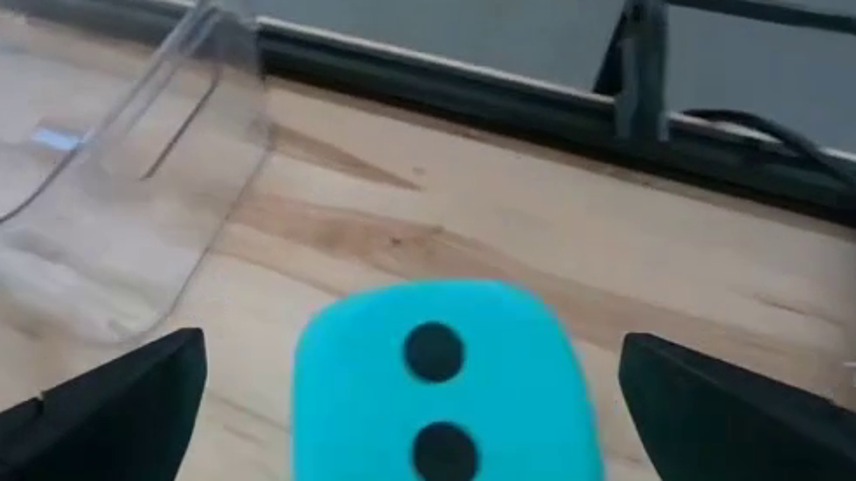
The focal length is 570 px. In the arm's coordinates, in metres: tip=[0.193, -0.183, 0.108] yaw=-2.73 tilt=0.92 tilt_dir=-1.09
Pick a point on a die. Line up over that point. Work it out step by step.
Die: pixel (450, 464)
Spot straight below the gripper: (418, 418)
Error right in the image ≈ 0.008 m
Error up in the image ≈ -0.011 m
Image right, in the arm's axes = (cos(yaw), sin(yaw)) = (cos(-2.73), sin(-2.73)) = (-0.916, -0.400)
Image up, in the arm's axes = (-sin(yaw), cos(yaw)) = (0.400, -0.916)
Move = error right × image right + error up × image up = 0.008 × (-0.916, -0.400) + (-0.011) × (0.400, -0.916) = (-0.012, 0.007) m
Goal = tip + move = (0.193, -0.183) + (-0.012, 0.007) = (0.181, -0.176) m
Distance to move = √((-0.012)² + 0.007²) = 0.014 m
Already lined up (within 0.02 m)? 0.014 < 0.02, so yes
